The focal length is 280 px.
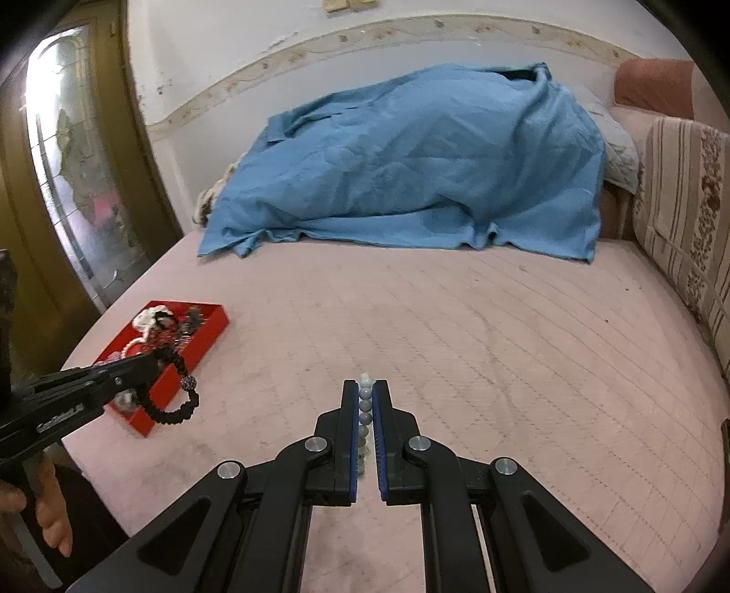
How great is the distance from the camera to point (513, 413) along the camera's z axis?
231 millimetres

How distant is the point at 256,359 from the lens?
0.35m

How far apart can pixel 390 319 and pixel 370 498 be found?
23.0 centimetres

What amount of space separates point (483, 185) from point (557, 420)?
1.398 ft

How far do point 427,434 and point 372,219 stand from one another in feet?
1.48

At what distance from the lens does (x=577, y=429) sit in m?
0.19

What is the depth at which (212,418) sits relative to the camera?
0.28 meters

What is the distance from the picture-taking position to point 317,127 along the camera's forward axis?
65.8 centimetres

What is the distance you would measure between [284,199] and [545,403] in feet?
2.06

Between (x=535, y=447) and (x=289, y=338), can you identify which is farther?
(x=289, y=338)

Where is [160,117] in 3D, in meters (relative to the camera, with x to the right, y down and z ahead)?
(-0.952, -0.940, 0.822)

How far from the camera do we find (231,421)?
0.27 m

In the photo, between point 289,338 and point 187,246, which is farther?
point 187,246

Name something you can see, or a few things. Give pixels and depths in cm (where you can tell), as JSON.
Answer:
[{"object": "blue sheet", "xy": [420, 169], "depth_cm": 47.9}, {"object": "tray", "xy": [215, 319], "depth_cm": 38.8}, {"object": "pink quilted bed", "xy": [456, 347], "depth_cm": 31.3}, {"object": "pale bead bracelet", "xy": [364, 404]}]

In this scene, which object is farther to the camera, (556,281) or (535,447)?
(556,281)

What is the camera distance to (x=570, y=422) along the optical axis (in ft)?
0.66

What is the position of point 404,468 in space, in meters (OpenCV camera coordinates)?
(0.012, 0.044, 0.070)

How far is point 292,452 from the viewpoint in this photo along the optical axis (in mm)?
73
